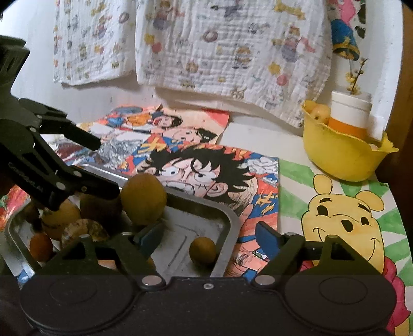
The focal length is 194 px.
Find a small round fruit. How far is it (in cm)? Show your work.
Location: (202, 250)
Endpoints: (189, 250), (216, 250)
Span in pixels = 216 − 189 = 27 px
True span ≈ 2.5 cm
Depth = focal length × true span / span in pixels = 194 × 2.5 / 27 = 18.0 cm
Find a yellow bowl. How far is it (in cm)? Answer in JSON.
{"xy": [340, 155], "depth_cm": 26.2}
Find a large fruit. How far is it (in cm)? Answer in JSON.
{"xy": [143, 199], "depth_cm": 19.4}
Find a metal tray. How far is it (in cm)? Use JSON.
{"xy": [226, 214], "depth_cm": 22.0}
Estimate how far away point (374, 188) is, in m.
0.272
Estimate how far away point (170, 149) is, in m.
0.364
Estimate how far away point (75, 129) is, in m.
0.185
